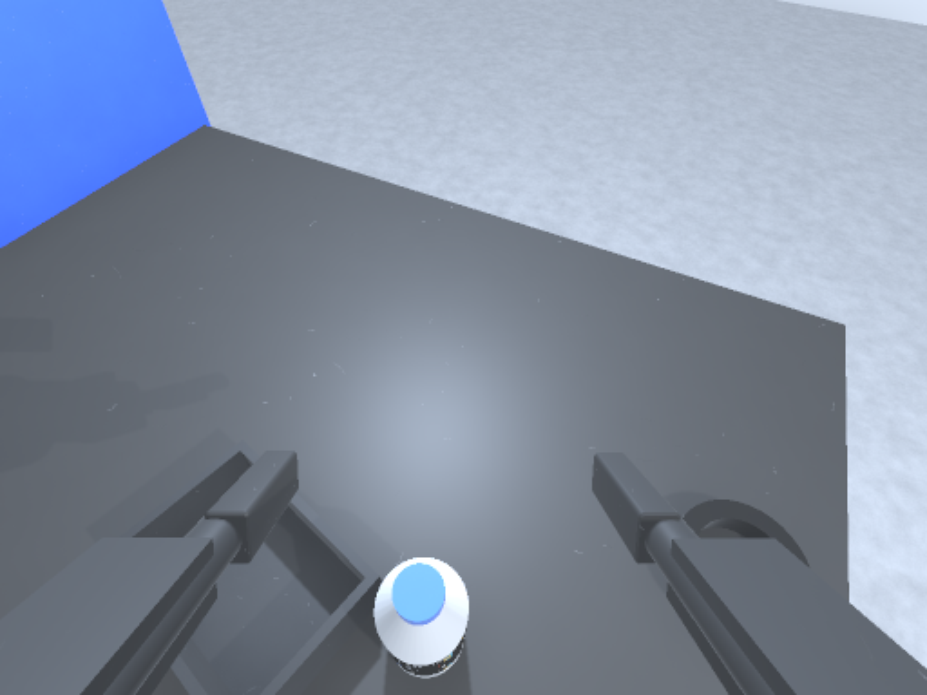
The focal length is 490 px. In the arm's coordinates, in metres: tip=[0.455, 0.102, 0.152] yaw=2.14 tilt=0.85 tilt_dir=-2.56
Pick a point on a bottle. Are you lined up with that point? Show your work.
Bottle: at (419, 609)
Where the gripper would land if it went straight down: (447, 605)
Gap right in the picture ~ -0.015 m
Gap up in the picture ~ -0.006 m
Picture right, in the arm's axes = (cos(yaw), sin(yaw)) = (cos(2.14), sin(2.14)) = (-0.539, 0.842)
Picture up, in the arm's axes = (-sin(yaw), cos(yaw)) = (-0.842, -0.539)
Move = gap right * picture right + gap up * picture up = -0.015 * (-0.539, 0.842) + (-0.006) * (-0.842, -0.539) = (0.013, -0.009) m
New position = tip + move = (0.455, 0.102) + (0.013, -0.009) = (0.468, 0.093) m
Length of the move = sqrt(0.013**2 + (-0.009)**2) = 0.016 m
Lined up (within 0.02 m)? 0.016 < 0.02, so yes
